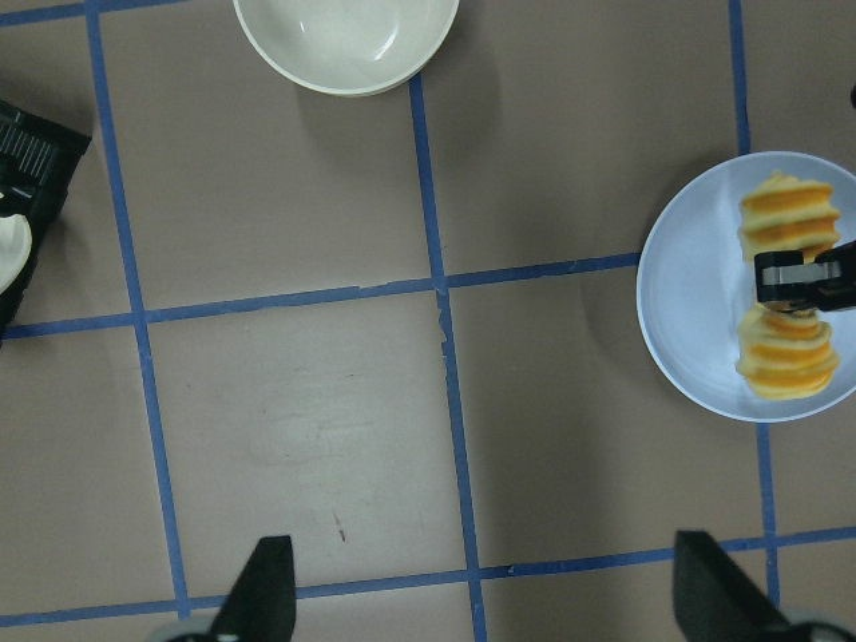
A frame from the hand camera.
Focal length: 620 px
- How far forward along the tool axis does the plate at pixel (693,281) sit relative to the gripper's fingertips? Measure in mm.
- 326 millimeters
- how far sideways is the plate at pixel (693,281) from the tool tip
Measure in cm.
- Right 18.6 centimeters
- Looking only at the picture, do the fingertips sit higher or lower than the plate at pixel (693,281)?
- Lower
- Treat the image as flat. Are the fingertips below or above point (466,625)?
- Above
